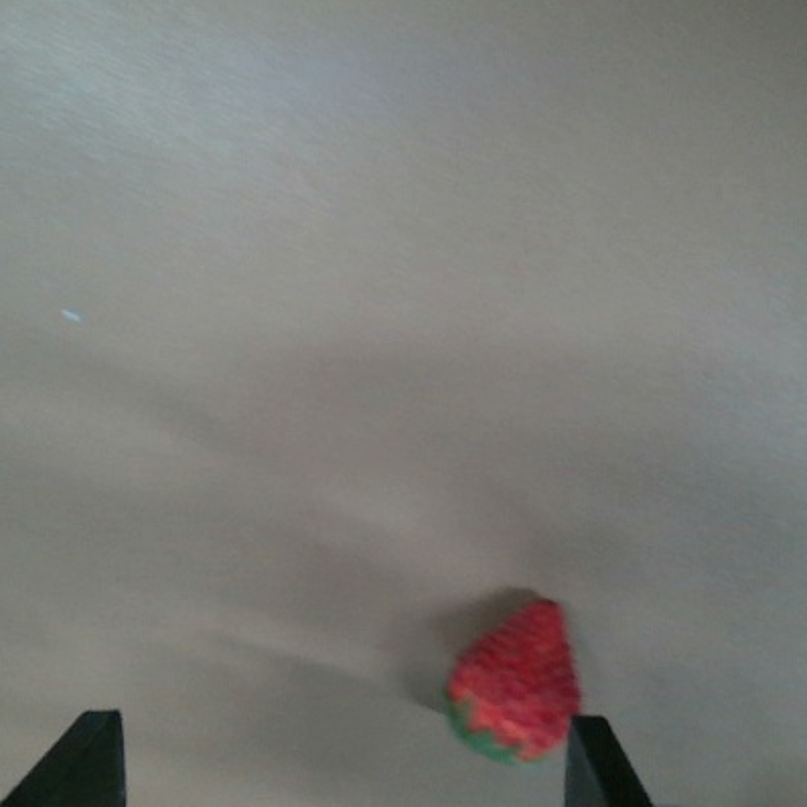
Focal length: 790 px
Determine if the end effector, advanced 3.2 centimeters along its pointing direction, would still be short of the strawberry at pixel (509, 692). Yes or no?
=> no
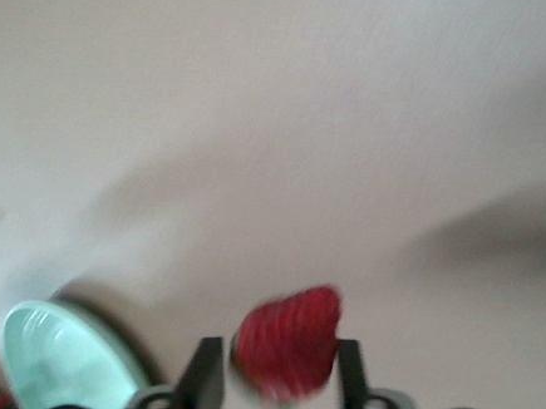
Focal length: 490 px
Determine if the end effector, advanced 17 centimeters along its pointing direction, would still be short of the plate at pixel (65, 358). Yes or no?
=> yes
